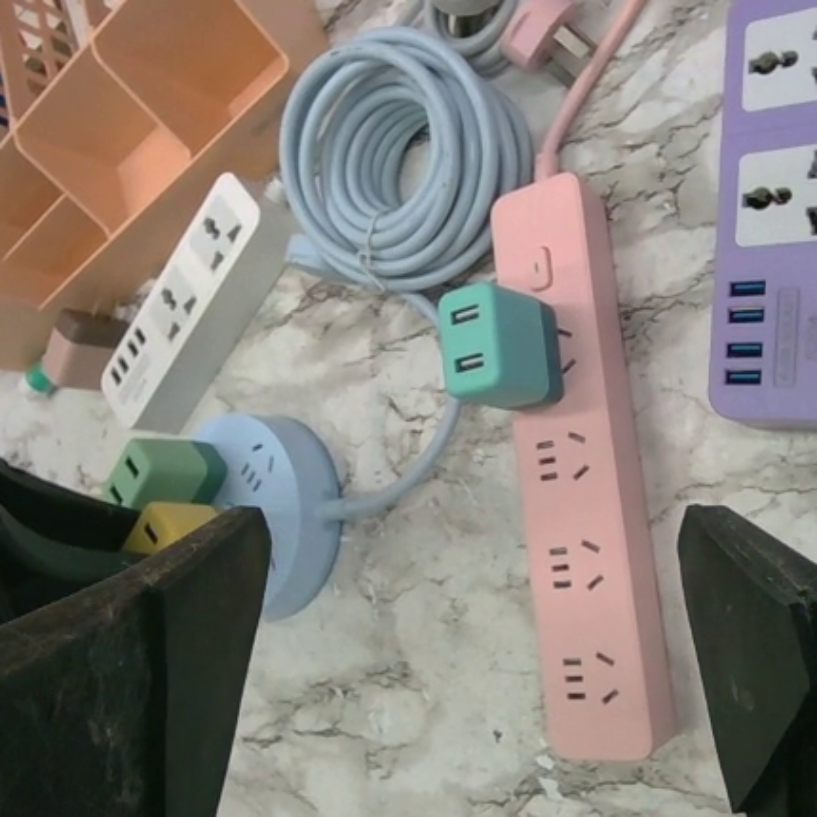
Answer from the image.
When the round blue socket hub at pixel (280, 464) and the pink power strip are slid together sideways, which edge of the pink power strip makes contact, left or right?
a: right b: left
b
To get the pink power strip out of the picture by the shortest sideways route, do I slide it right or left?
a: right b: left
a
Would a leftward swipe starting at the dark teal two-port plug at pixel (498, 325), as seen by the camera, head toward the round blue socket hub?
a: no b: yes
b
